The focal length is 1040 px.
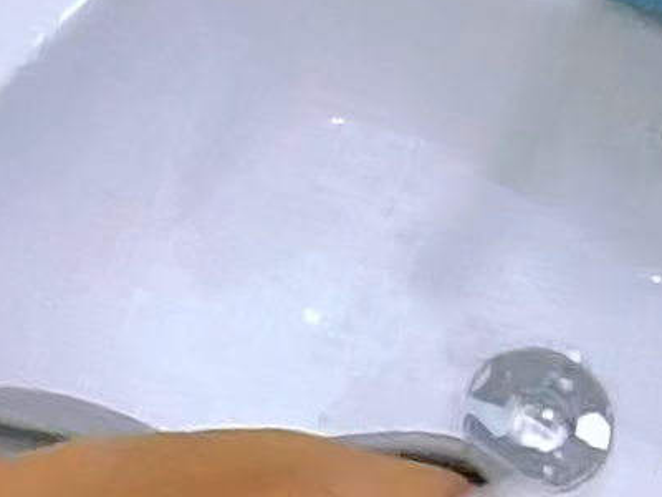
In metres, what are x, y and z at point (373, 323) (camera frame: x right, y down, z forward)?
(0.018, 0.032, 0.455)

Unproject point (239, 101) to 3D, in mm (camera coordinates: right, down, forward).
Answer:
(-39, -62, 438)

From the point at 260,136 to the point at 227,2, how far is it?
0.192ft

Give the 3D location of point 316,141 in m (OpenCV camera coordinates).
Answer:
(-0.006, -0.047, 0.451)

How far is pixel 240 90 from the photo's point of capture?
43.8cm

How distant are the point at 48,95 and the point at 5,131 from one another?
0.074 ft

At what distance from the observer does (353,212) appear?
45.7 centimetres

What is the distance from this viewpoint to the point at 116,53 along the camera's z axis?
0.407 m

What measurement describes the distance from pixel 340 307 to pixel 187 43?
130 millimetres

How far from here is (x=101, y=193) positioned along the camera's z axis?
16.16 inches

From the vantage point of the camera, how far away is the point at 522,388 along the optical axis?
0.449 meters

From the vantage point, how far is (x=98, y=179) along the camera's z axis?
40.9 cm

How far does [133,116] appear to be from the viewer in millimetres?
417

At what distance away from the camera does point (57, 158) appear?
0.397 metres

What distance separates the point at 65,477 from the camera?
0.746 feet
